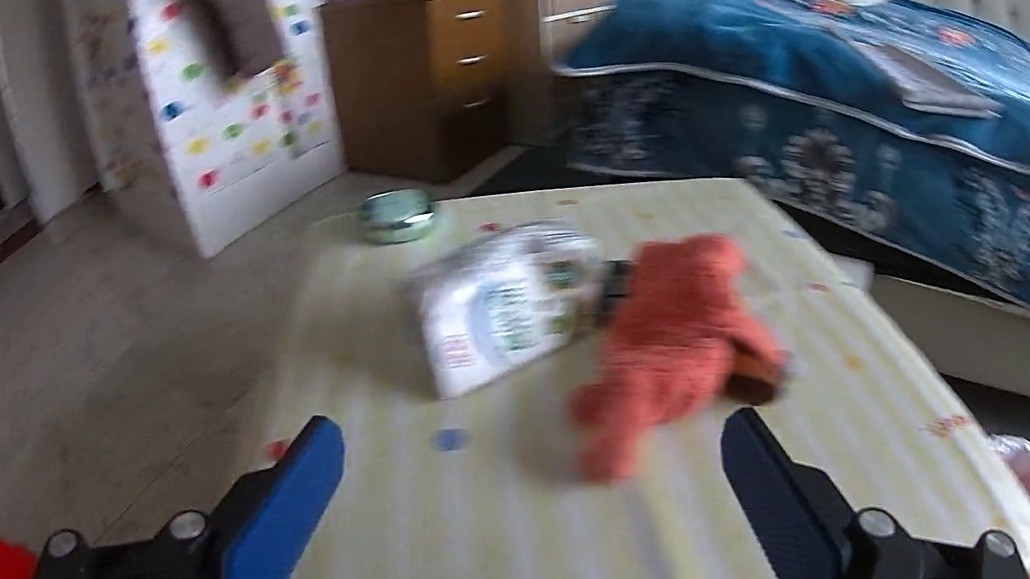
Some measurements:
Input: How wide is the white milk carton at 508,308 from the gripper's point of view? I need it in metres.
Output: about 0.110 metres
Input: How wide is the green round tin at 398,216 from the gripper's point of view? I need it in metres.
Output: about 0.064 metres
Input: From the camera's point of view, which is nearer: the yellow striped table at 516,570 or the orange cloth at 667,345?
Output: the yellow striped table
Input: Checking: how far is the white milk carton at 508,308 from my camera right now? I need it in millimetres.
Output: about 275 millimetres
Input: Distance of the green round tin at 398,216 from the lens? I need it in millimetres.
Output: about 412 millimetres
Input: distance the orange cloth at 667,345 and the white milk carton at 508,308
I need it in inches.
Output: about 3.5 inches
